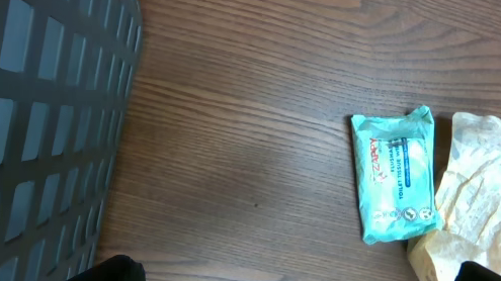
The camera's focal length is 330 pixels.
the teal packet at (392, 139) width estimate (m):
0.069
the teal packet at (392, 139) camera depth (m):
0.306
the teal packet at (392, 139) overall length (m):
0.119
